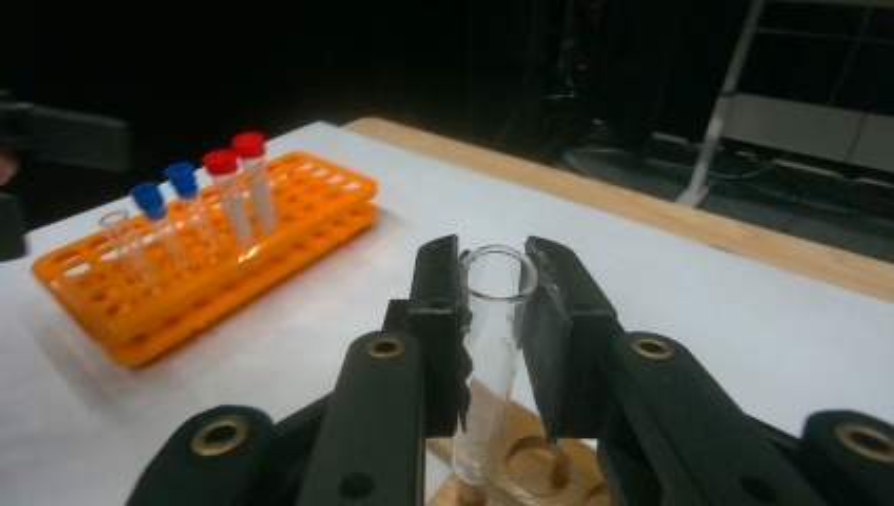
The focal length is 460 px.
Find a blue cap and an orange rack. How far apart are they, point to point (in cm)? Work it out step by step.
Blue cap: pixel (146, 195), depth ≈ 27.4 cm
Orange rack: pixel (138, 319), depth ≈ 28.6 cm
Offset in the image plane ≈ 7.8 cm
Depth offset = 28.6 − 27.4 = 1.2 cm
Total distance = √(offset in the image plane² + depth offset²) = √(7.8² + 1.2²) = 7.9 cm
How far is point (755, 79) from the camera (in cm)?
163.1
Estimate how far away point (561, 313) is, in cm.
7.6
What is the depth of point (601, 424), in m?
0.078
